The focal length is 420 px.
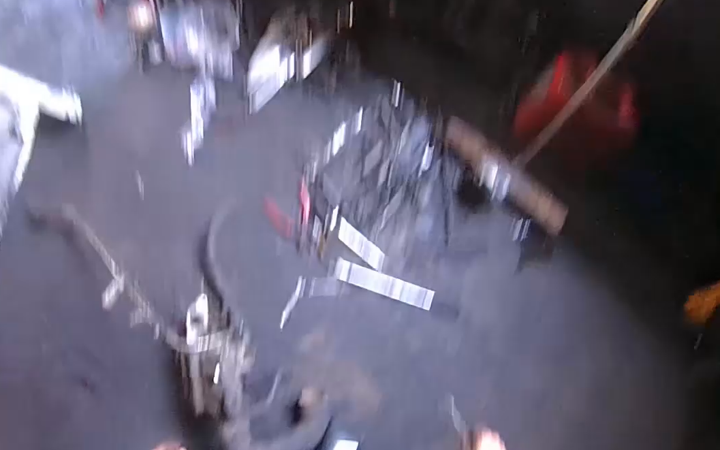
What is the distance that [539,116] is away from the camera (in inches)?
46.54

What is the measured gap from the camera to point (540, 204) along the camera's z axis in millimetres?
1285

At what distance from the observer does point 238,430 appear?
978 mm

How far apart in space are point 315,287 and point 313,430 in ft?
1.404

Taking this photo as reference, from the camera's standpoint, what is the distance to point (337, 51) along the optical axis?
132.2cm

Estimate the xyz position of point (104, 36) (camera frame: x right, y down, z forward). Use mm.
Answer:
(-915, -701, 1230)

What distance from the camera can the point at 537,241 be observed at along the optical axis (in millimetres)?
1332

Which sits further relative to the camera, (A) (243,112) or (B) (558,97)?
(A) (243,112)

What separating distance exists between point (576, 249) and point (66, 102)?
1.788m

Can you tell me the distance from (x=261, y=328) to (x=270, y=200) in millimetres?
375

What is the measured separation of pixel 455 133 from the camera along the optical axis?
1.304m

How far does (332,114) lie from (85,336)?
3.366ft

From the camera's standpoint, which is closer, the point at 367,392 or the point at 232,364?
the point at 232,364

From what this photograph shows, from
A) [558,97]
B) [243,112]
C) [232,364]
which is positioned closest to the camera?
[232,364]

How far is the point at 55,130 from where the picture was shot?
108.3 centimetres

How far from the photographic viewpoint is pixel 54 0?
3.971 ft

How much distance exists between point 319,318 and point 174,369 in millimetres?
449

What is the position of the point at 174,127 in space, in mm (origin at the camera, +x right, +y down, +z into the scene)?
(-588, -311, 1230)

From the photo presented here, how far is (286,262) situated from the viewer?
1.201 meters

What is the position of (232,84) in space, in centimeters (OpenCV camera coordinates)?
(-40.2, -45.7, 126.8)

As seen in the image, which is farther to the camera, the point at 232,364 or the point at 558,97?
the point at 558,97

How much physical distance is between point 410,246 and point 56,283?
1.063m

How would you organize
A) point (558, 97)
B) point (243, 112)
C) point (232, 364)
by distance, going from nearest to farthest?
point (232, 364) < point (558, 97) < point (243, 112)
